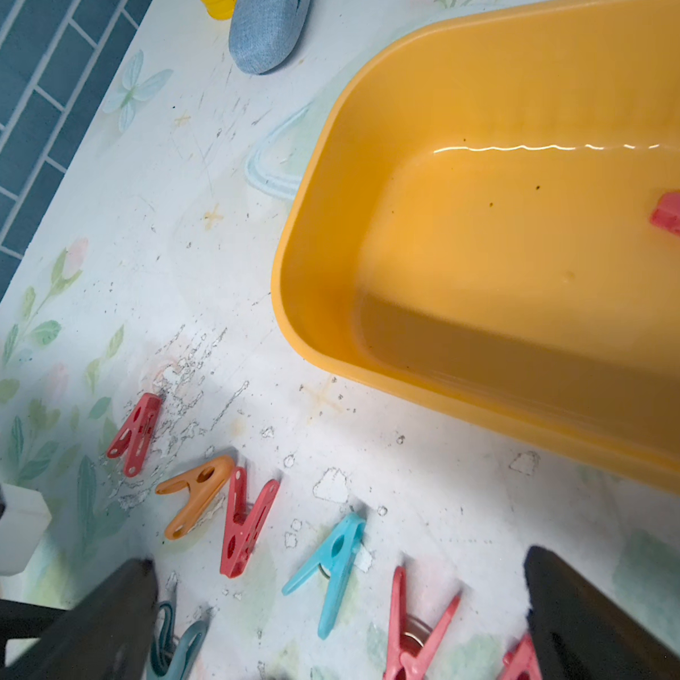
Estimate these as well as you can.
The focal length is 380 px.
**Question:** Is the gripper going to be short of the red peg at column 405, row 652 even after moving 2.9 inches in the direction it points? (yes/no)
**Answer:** No

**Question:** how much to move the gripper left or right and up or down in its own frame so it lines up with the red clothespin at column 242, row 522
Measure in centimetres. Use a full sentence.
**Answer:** To center the red clothespin at column 242, row 522 on the tool axis, the gripper moves 5.3 centimetres to the left and 10.0 centimetres down.

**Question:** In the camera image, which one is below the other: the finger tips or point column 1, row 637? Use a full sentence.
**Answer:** Point column 1, row 637 appears below the finger tips in the camera image.

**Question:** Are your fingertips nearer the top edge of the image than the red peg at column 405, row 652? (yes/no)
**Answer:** Yes.

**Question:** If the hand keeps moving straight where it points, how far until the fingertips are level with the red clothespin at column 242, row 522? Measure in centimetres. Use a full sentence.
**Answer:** The forward distance from the fingertips along the gripper's pointing direction to the red clothespin at column 242, row 522 is 10.0 centimetres.

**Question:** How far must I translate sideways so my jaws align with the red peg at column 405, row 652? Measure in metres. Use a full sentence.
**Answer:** Relative to the jaws, the side-to-side position of the red peg at column 405, row 652 is 0.033 metres to the right.

